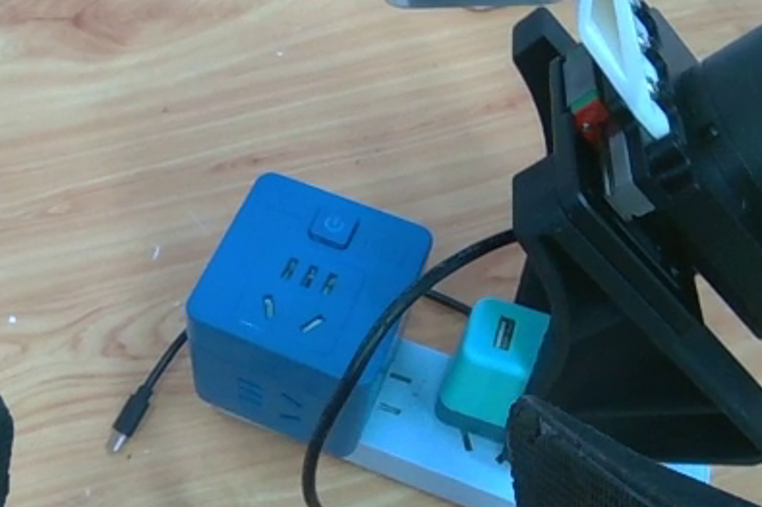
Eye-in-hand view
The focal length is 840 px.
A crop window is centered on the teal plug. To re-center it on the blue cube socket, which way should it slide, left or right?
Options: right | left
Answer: left
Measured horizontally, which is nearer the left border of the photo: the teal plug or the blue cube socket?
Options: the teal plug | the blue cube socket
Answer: the blue cube socket
